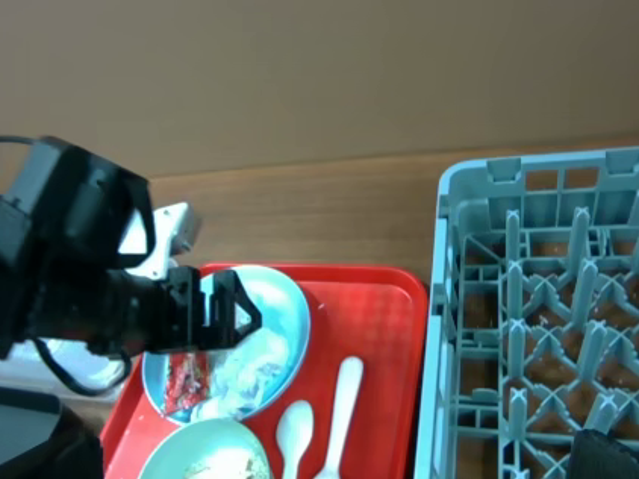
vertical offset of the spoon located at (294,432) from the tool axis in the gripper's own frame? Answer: 0.239 m down
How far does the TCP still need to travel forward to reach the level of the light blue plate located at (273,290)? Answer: around 0.401 m
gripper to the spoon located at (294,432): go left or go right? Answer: left
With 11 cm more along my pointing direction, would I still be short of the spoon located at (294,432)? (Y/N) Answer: Y
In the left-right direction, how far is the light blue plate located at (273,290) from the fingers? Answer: 0.069 m left
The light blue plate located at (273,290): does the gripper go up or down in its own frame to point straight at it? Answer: down
